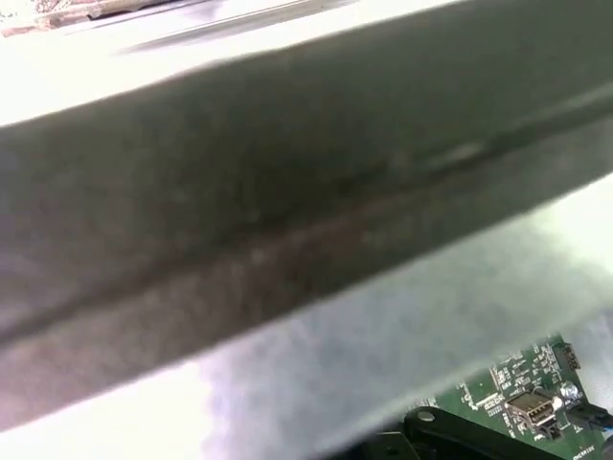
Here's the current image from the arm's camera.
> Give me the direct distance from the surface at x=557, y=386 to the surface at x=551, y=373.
0.007 m
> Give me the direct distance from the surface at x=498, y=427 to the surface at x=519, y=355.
0.036 m
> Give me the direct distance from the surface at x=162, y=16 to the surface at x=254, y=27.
0.048 m
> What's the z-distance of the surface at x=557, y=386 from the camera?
0.187 m
